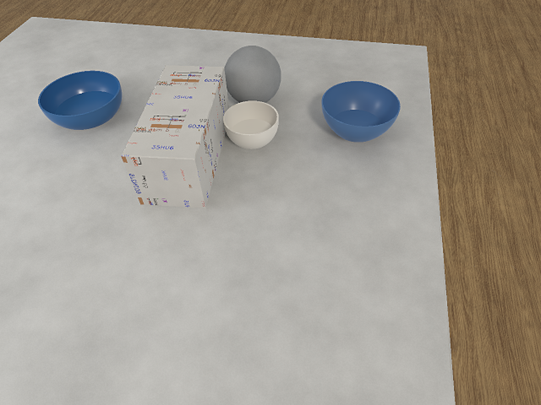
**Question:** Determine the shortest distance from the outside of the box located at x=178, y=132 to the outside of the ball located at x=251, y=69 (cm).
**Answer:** 0.7 centimetres.

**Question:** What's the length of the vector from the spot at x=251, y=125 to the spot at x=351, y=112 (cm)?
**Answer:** 11.6 centimetres.

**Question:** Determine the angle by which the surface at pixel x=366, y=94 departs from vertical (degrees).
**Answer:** 21 deg.

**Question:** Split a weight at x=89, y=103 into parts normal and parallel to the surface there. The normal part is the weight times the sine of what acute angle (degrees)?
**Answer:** 90 deg.

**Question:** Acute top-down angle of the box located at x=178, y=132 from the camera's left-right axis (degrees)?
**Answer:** 84 deg.

